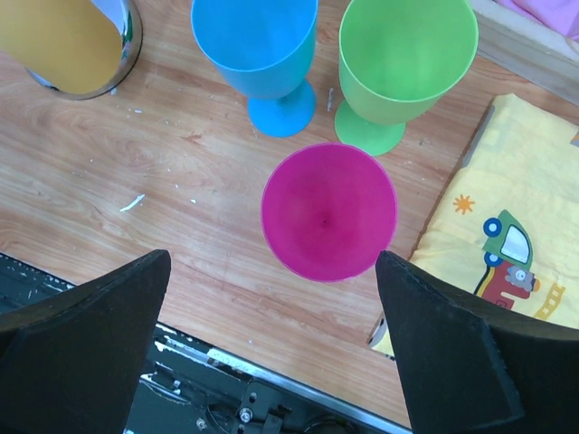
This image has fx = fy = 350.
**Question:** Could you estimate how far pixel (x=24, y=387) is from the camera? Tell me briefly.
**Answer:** Estimated at 69 mm.

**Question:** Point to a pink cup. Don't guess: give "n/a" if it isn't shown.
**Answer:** (x=328, y=212)

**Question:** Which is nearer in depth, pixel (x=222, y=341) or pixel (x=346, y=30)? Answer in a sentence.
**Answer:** That would be pixel (x=346, y=30).

